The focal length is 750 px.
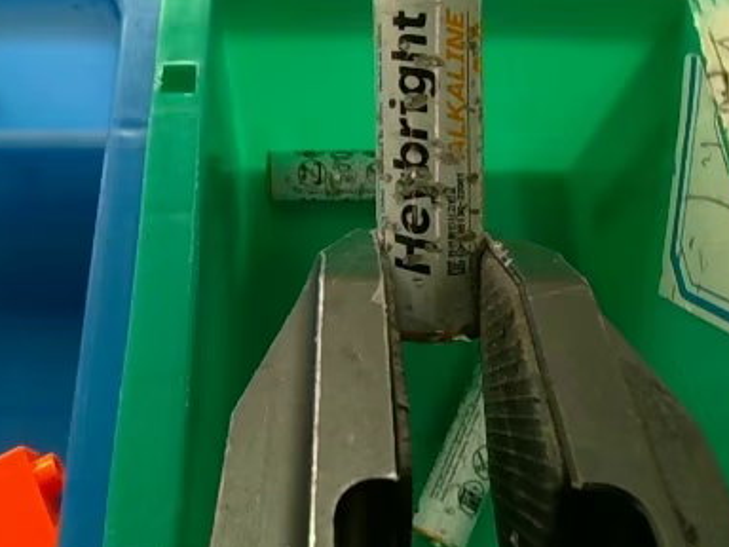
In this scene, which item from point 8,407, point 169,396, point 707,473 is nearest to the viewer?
point 707,473

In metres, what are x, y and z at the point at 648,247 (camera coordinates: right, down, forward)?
(0.066, -0.006, 0.179)

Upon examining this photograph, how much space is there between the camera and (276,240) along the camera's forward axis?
0.204m

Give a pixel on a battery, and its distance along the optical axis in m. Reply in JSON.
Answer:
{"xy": [429, 173], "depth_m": 0.094}

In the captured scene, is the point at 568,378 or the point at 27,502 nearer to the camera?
the point at 568,378

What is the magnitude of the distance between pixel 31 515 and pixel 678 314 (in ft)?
0.482

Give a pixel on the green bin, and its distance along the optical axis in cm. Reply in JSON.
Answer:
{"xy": [606, 133], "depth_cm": 19.5}

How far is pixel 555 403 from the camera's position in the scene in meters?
0.066

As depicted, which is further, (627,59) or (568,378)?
(627,59)

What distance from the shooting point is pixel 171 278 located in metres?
0.127

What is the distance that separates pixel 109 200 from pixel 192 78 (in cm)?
2.9

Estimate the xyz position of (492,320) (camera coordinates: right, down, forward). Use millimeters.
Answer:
(14, 5, 86)

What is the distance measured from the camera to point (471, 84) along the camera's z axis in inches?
3.72

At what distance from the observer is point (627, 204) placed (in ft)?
0.619

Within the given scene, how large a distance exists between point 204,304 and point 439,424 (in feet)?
0.260

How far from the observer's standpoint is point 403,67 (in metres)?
0.093

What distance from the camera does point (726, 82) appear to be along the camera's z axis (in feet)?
0.501

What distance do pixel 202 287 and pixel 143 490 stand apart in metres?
0.036

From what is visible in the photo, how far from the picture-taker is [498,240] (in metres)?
0.090
